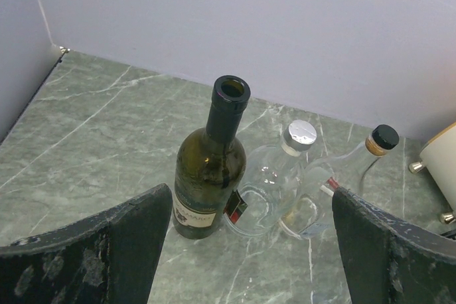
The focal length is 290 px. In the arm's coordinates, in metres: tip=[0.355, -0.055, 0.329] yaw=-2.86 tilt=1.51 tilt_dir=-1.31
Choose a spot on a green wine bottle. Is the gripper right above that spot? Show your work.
Green wine bottle: at (211, 154)
Spot straight below the gripper: (187, 295)
Gap right in the picture ≈ -0.013 m (measured in the arm's xy plane; from this camera angle, the point appears right of the landing spot)
Gap up in the picture ≈ 0.092 m
Picture right, in the arm's axes = (cos(yaw), sin(yaw)) = (cos(-2.86), sin(-2.86)) = (-0.961, -0.278)
Picture up, in the arm's axes = (-sin(yaw), cos(yaw)) = (0.278, -0.961)
Move = gap right · picture right + gap up · picture up = -0.013 · (-0.961, -0.278) + 0.092 · (0.278, -0.961) = (0.038, -0.085) m
Goal = tip + move = (0.355, -0.055) + (0.038, -0.085) = (0.393, -0.140) m
Distance to move = √(0.038² + (-0.085)²) = 0.093 m
Lined up (within 0.02 m)? 0.093 ≥ 0.02, so no
